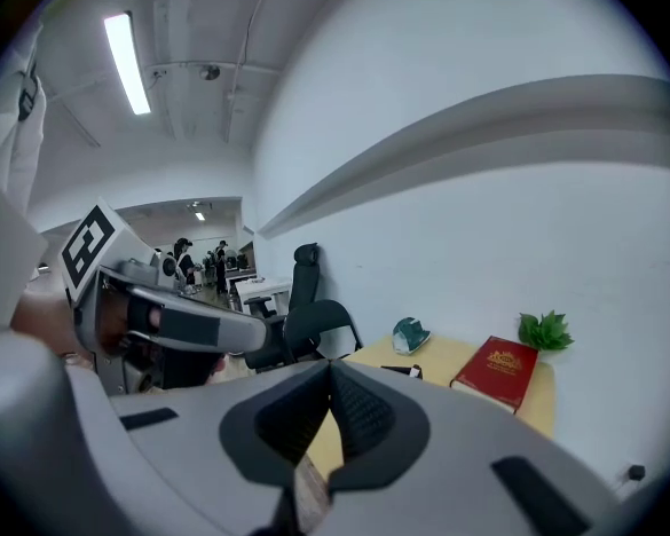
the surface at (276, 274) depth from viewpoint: 251.7 cm
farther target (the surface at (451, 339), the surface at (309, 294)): The surface at (309, 294)
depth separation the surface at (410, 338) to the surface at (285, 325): 35.7 cm
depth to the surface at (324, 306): 107.4 cm
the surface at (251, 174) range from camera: 265.3 cm
